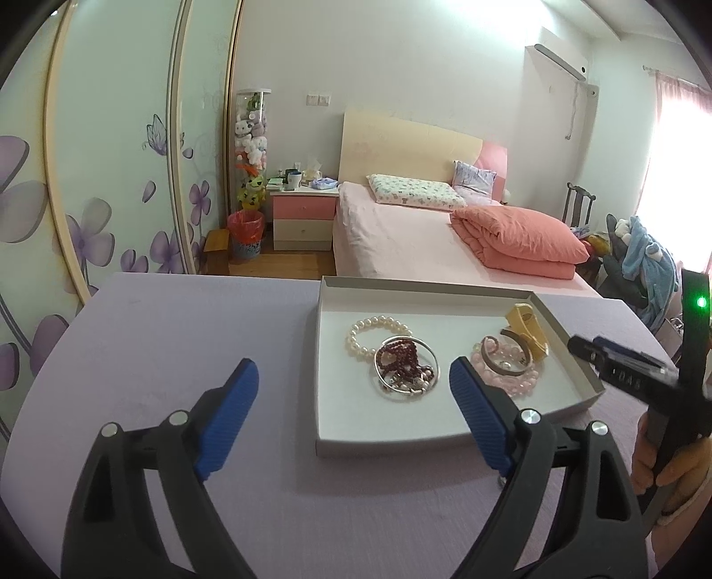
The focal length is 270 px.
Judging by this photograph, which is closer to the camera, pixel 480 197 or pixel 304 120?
pixel 304 120

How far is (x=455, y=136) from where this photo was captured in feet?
6.111

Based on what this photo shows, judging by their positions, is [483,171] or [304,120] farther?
[483,171]

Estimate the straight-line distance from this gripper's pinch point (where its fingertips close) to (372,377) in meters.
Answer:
0.133

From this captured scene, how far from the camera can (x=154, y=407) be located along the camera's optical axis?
0.601 ft

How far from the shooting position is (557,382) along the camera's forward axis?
0.845 feet

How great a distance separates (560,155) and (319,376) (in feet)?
10.563

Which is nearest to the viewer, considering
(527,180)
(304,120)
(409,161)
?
(304,120)

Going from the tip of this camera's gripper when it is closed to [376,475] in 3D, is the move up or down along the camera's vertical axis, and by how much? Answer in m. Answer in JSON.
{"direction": "down", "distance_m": 0.105}

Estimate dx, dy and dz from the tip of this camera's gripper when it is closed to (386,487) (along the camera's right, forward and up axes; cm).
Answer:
(2.4, 3.5, -11.3)

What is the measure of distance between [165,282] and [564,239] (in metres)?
1.595

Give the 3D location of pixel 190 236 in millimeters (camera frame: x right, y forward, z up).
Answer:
(-941, 1333, 309)

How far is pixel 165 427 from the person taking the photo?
0.203ft

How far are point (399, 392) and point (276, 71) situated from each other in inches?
86.15

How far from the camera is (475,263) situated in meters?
1.199

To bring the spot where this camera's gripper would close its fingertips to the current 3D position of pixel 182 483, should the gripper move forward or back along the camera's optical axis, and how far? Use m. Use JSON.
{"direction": "back", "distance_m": 0.086}

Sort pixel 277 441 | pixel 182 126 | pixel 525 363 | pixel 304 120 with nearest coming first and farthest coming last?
pixel 277 441 → pixel 525 363 → pixel 182 126 → pixel 304 120

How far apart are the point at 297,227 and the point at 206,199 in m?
0.674

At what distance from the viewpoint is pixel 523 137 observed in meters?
1.924

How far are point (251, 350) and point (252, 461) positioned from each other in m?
0.120

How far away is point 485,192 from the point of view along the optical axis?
200.0 centimetres

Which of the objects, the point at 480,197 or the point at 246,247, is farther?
the point at 480,197

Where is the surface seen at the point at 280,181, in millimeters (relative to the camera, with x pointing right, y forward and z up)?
(-531, 1782, 776)

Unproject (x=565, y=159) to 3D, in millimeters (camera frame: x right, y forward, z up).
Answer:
(2283, 2054, 1427)

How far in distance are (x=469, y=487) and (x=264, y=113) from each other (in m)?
2.088

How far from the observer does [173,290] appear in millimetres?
320

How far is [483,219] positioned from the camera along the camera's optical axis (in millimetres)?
1217
